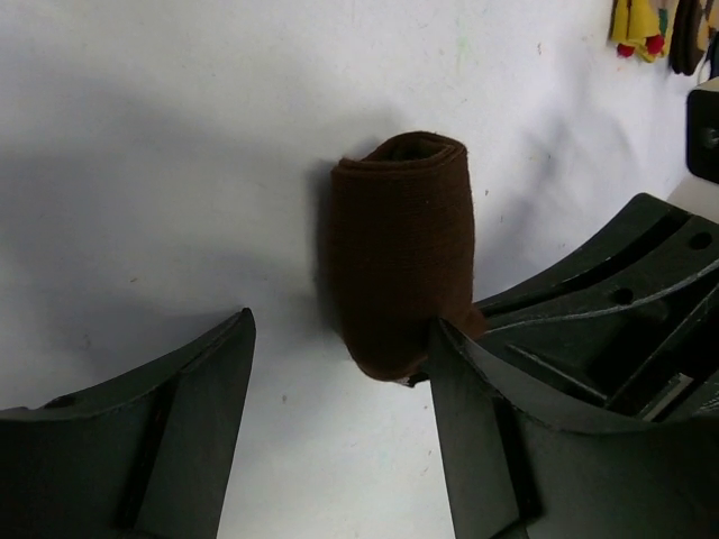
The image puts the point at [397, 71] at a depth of 6.4 inches.
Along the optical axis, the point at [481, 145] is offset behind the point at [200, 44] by 3.8 inches.
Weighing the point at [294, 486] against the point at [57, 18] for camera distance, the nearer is the point at [57, 18].
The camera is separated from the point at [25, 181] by 3.9 inches.
